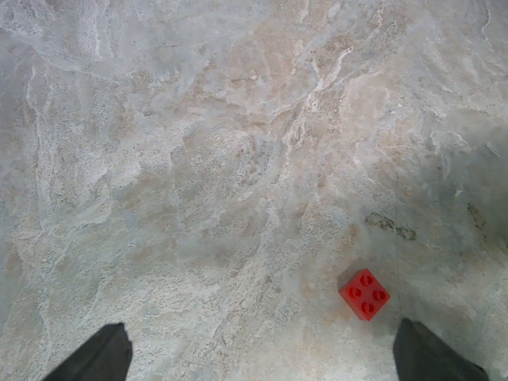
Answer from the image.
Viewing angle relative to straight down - 19°
